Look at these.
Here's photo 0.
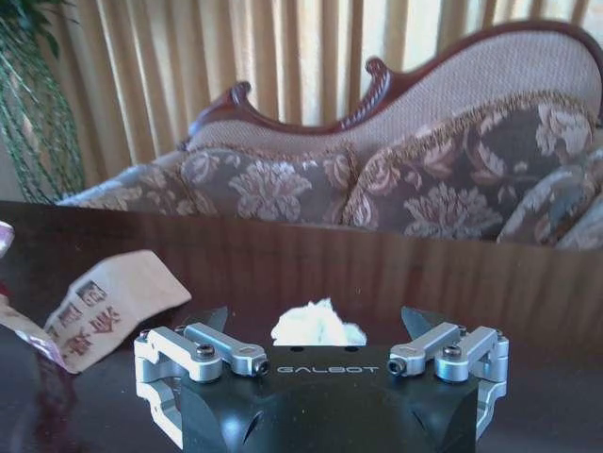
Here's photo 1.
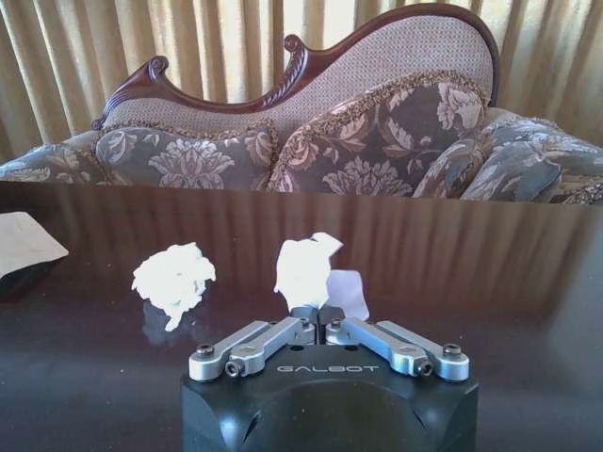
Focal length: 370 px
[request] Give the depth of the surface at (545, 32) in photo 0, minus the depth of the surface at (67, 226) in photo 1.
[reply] 85.7 cm
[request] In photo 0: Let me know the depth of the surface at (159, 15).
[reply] 205.7 cm
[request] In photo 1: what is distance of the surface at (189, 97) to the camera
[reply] 156.7 cm
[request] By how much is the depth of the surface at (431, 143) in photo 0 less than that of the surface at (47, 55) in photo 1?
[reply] 81.5 cm
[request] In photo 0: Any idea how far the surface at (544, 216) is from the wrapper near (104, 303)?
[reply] 98.0 cm
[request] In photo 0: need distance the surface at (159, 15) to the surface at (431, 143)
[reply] 174.2 cm
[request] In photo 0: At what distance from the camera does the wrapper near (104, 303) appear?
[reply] 28.0 cm
